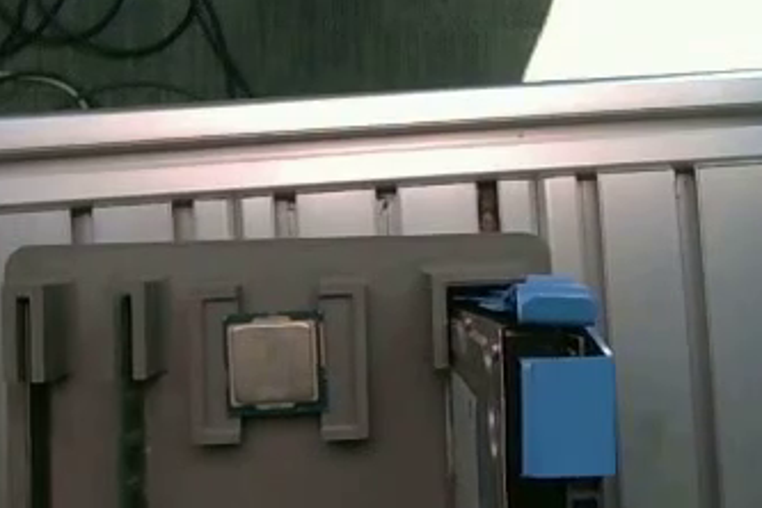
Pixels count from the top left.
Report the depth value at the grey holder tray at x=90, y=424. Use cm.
It's about 34.0 cm away.
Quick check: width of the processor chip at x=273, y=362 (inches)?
Around 1.4 in across.
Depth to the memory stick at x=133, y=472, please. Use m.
0.326 m, roughly.
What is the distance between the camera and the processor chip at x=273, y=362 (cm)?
Somewhere near 33.3 cm.
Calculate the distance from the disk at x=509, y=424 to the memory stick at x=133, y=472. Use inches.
Just about 7.2 in.
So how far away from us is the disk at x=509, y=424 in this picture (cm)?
About 20.1 cm from the camera.
